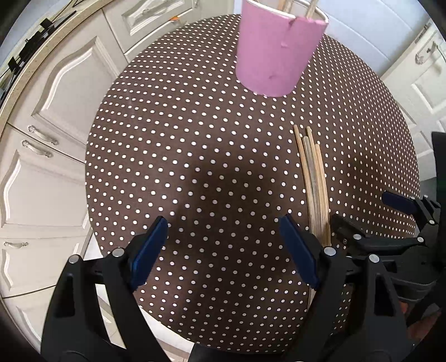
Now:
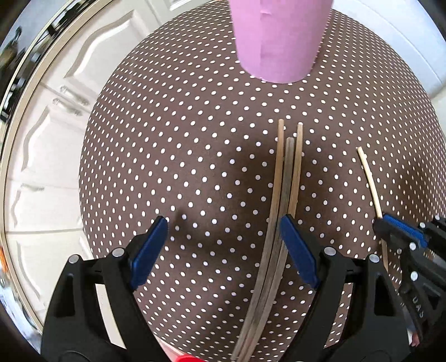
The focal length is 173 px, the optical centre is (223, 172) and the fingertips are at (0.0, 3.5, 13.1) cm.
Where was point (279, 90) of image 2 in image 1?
[278, 102]
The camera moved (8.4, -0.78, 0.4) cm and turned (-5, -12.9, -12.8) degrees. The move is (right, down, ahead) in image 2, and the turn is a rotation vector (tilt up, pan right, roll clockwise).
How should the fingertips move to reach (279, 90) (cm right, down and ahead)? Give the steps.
In image 1: (278, 102)
Lens distortion: too large to triangulate
Depth ≈ 14.5 cm
Right of the camera ≈ 5.3 cm
Down from the camera ≈ -7.9 cm
Offset = (right, down, depth) - fingertips = (5.3, -7.9, 14.5) - (0.0, 3.5, 13.1) = (5.3, -11.4, 1.4) cm
Between the fingers? no
